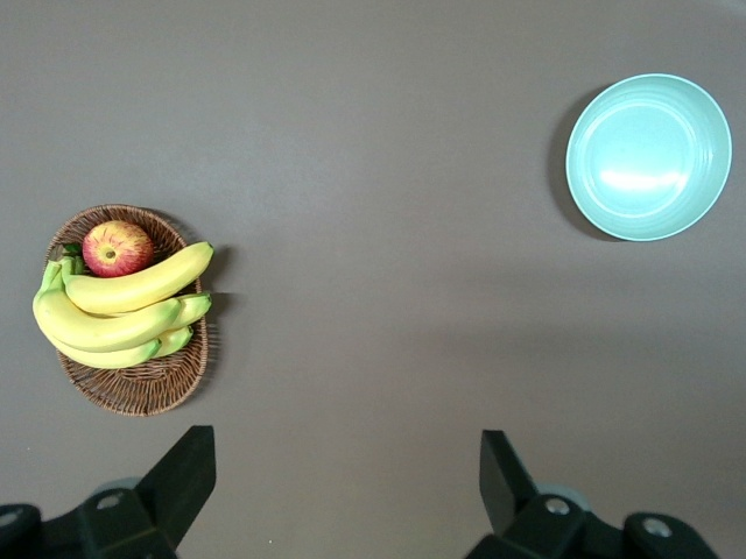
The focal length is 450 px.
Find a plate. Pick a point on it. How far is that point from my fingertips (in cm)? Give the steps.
Where the fingertips would meet: at (348, 455), depth ≈ 16.4 cm
Plate: at (651, 146), depth ≈ 55.9 cm
Forward = object depth - fingertip depth = 55.9 - 16.4 = 39.5 cm
Right of the fingertips ≈ 35.3 cm
Down from the fingertips ≈ -23.5 cm
Distance = √(forward² + right² + down²) = √(39.5² + 35.3² + (-23.5)²) = 58.0 cm
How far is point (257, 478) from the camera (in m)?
0.641
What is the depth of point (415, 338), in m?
0.607
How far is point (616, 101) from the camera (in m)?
0.547
